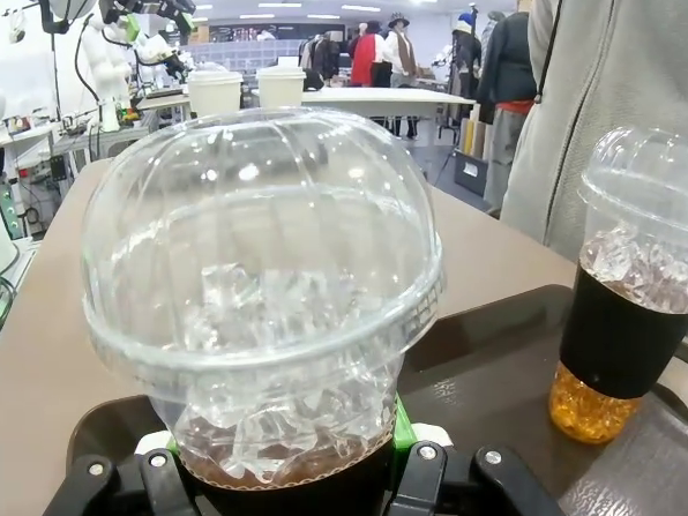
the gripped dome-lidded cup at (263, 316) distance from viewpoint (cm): 8
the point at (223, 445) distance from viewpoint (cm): 8
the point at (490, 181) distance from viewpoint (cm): 285
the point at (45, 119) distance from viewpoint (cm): 196
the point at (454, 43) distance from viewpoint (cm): 412
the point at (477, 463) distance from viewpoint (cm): 9
